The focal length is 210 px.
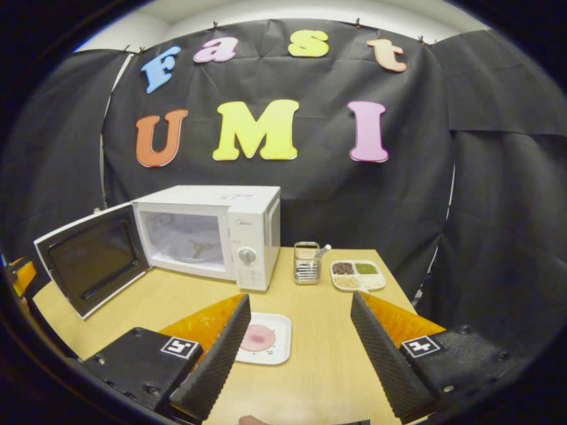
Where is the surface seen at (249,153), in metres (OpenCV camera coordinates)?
(-0.144, -0.284, 0.828)

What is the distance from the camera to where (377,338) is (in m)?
0.081

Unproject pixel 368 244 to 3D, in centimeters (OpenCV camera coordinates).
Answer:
(38.7, 16.6, 86.9)

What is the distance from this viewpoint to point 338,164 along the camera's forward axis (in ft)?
2.633

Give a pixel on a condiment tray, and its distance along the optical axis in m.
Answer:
(359,274), 0.585 m

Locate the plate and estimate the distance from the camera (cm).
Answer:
[282, 349], 31.5 cm

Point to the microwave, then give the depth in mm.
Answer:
[240,212], 453 mm

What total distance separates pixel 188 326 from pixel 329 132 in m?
0.854

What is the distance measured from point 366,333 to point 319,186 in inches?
30.29

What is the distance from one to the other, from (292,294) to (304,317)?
103 mm

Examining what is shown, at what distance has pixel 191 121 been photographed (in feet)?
2.578

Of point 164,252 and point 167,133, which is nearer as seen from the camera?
point 164,252

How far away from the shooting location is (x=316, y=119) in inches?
30.26

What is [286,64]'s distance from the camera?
0.708m

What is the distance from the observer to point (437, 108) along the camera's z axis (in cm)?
65.0

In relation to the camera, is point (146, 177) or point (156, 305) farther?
point (146, 177)

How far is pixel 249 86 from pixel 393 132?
67.5 centimetres

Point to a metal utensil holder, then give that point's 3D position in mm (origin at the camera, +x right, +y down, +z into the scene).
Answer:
(305, 270), at (65, 195, 588)

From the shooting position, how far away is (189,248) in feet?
2.105

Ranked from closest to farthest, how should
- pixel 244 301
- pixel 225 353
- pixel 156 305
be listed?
pixel 225 353 < pixel 244 301 < pixel 156 305

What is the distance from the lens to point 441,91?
2.002 ft
